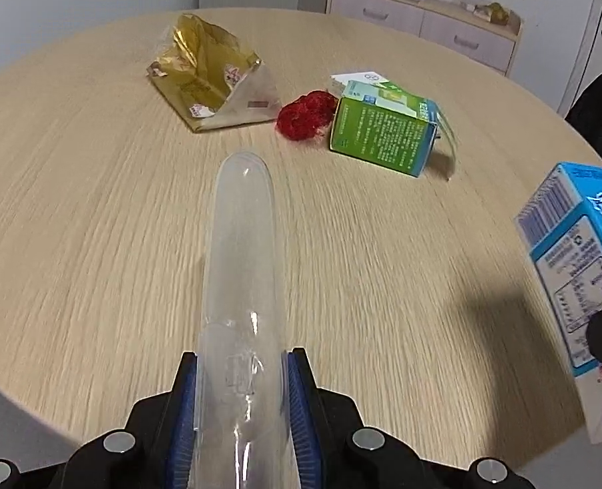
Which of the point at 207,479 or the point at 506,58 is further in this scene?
the point at 506,58

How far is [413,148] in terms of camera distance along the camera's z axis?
0.298 metres

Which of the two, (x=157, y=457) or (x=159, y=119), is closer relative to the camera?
(x=157, y=457)

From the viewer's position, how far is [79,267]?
199mm

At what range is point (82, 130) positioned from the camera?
1.004ft

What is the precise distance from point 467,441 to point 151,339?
0.504 feet

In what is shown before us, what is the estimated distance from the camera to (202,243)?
0.739ft

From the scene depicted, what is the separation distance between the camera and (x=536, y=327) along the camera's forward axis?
216mm

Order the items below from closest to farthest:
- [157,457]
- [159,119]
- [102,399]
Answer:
[157,457] < [102,399] < [159,119]

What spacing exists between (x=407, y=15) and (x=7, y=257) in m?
1.657

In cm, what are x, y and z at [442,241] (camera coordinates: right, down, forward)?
(9.3, -0.3, 25.7)

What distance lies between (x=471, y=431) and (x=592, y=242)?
0.098 m

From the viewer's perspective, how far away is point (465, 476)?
68mm

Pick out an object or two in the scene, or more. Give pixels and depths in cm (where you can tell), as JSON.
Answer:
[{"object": "gold wrapper", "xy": [209, 79], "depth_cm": 34.4}, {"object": "clear plastic tube", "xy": [243, 296]}, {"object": "green carton", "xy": [386, 133], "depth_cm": 29.6}, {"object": "round wooden table", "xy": [85, 229], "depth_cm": 22.1}, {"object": "red mesh ball", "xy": [304, 116]}]

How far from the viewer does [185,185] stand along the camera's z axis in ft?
0.862

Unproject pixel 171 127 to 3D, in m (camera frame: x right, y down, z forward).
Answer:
(-0.105, -0.099, 0.320)

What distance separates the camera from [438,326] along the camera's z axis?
0.206 meters

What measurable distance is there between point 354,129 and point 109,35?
1.544 feet
